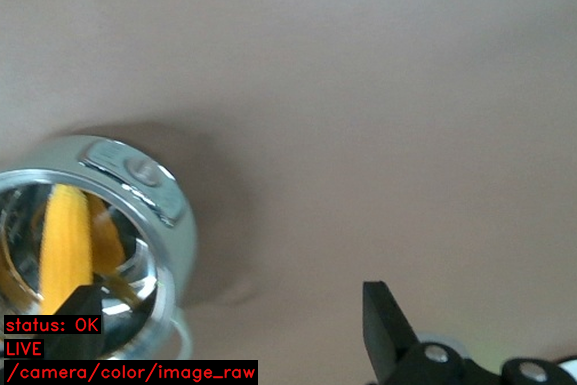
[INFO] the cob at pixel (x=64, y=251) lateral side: left
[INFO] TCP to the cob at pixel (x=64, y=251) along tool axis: 287mm
